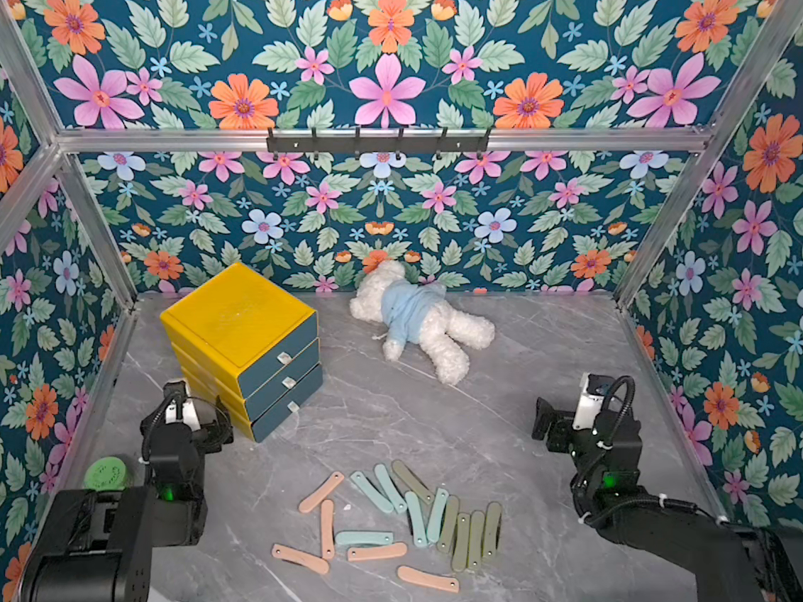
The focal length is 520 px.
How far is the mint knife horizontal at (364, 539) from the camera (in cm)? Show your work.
Edge pixels: (335, 539), (394, 539)
Real span ~ 9.8 cm
Span in pixels = 394 - 335 = 59 px
Distance from the camera = focal length * real span / span in pixels = 520 * 9.8 / 59 = 86.4 cm
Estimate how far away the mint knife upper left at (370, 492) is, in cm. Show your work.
Edge pixels: (352, 472), (389, 513)
Real span ~ 9.5 cm
Span in pixels = sqrt((389 - 352)**2 + (513 - 472)**2) = 55 px
Distance from the camera = focal length * real span / span in pixels = 520 * 9.5 / 55 = 89.8 cm
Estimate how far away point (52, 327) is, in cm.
98.1
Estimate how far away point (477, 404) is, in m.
1.038
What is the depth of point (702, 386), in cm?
100.8
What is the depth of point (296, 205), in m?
1.078
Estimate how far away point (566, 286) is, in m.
1.253
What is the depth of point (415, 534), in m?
0.870
